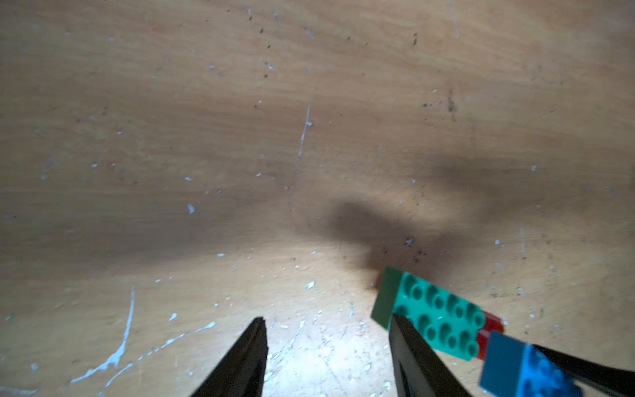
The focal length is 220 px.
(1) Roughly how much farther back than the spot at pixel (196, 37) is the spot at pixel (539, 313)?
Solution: 9.0 cm
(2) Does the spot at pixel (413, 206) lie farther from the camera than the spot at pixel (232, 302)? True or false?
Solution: true
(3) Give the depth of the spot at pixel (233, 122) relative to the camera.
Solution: 17.6 cm
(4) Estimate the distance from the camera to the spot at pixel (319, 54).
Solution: 20.4 cm
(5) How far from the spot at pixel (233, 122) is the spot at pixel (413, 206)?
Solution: 17.8 cm
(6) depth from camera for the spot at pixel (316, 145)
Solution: 19.6 cm
